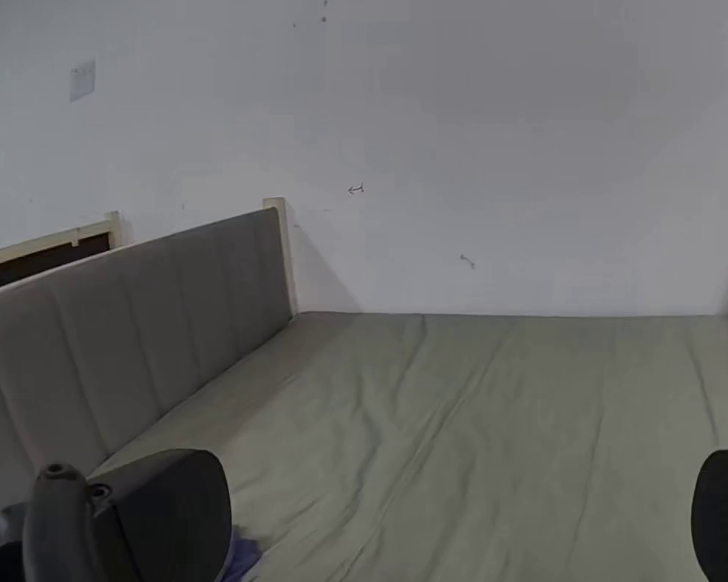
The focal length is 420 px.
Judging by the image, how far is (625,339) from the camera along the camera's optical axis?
0.929 metres

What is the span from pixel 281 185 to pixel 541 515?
117.9 centimetres

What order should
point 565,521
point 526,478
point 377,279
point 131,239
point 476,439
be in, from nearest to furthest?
point 565,521
point 526,478
point 476,439
point 377,279
point 131,239

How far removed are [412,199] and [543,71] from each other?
0.526m

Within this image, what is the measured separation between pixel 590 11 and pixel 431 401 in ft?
3.583

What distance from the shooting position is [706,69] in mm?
776

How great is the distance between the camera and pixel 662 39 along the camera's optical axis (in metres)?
0.802

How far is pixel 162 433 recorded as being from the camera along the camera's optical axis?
78.5 centimetres

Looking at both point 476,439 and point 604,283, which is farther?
point 604,283

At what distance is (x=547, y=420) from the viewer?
0.687 meters

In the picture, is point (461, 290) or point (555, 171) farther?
point (461, 290)

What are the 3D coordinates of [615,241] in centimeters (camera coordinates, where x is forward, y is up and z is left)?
(103.0, 13.4, -70.2)

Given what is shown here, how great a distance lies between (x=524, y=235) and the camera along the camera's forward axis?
112.0cm

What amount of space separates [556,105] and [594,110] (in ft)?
0.352

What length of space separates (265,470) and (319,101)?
1026 millimetres

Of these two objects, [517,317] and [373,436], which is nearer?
[373,436]

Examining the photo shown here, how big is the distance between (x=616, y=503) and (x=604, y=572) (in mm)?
125

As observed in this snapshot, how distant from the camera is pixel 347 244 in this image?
1319 mm

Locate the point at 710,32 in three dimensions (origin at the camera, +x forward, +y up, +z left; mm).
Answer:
(733, 730, -930)

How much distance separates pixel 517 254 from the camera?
1.143 m

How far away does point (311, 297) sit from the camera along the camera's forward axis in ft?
4.671

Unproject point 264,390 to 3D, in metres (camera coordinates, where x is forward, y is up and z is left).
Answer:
(0.932, -0.223, 0.228)

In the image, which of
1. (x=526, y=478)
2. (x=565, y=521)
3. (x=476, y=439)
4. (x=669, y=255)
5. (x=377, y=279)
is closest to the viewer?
(x=565, y=521)
